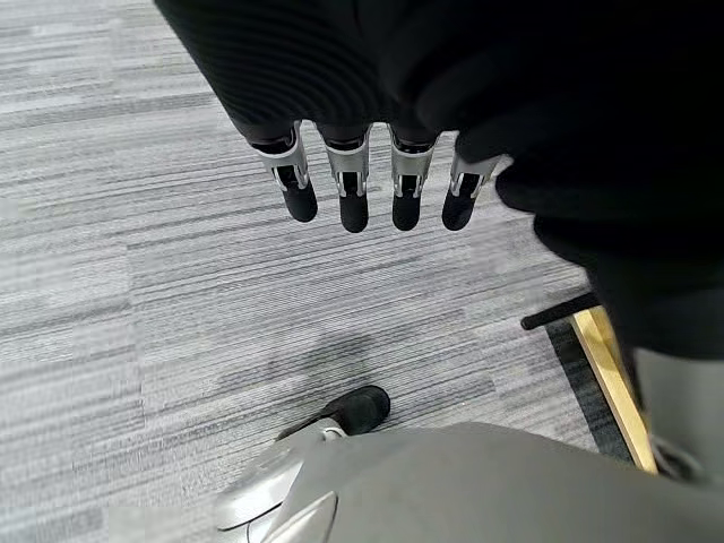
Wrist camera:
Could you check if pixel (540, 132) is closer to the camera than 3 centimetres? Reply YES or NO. NO
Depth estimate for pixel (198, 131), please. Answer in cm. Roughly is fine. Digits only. 64
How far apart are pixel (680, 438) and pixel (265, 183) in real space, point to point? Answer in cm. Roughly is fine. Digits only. 65
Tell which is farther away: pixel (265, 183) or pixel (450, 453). pixel (265, 183)
